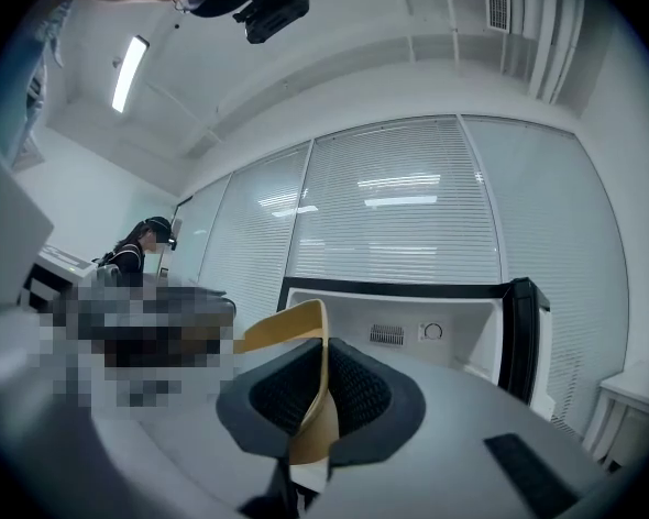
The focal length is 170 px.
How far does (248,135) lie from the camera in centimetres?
181.6

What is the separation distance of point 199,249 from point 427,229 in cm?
203.6

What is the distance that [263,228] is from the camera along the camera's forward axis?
1158 millimetres

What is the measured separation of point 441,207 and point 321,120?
1.253 meters

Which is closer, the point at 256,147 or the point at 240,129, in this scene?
the point at 256,147

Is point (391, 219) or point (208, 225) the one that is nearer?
point (391, 219)

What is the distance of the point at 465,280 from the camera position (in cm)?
56.3

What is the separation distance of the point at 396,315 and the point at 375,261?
37.1 cm

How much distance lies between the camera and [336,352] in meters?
0.095

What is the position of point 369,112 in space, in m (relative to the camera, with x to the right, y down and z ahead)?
(0.339, -1.119, 1.003)

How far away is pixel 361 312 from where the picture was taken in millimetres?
461

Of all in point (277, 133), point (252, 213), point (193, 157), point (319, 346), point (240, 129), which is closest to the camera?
point (319, 346)

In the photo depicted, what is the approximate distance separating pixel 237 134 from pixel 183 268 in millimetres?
2127

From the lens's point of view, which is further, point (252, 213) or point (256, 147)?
point (256, 147)

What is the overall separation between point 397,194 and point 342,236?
365mm

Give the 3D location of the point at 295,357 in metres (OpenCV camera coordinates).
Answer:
(-0.016, 0.053, 0.082)

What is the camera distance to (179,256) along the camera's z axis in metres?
1.853

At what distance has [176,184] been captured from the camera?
8.531 ft

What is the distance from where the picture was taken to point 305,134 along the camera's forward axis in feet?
4.092

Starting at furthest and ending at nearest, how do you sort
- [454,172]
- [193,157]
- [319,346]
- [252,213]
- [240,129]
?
[193,157] > [240,129] > [252,213] > [454,172] > [319,346]

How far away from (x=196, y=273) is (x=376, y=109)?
7.270ft

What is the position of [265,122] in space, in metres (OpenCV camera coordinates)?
(-0.749, -1.753, 1.709)

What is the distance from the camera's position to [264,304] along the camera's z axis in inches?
38.53
